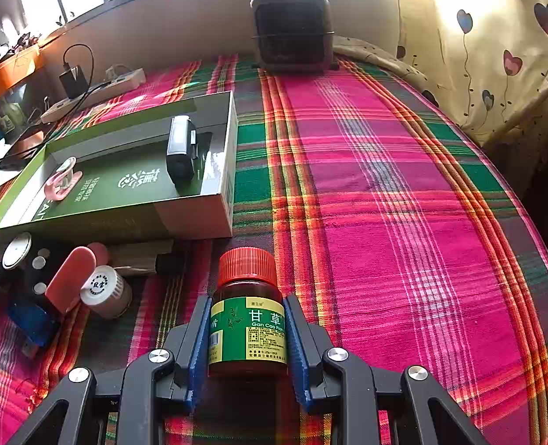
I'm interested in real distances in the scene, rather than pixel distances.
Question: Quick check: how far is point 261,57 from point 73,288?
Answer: Around 380 mm.

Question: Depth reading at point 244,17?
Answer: About 448 mm.

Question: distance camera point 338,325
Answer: Maybe 121 mm.

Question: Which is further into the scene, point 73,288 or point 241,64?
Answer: Point 241,64 is further away.

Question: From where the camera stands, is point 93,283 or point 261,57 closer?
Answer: It looks like point 93,283 is nearer.

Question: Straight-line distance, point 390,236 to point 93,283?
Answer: Somewhere around 175 mm.

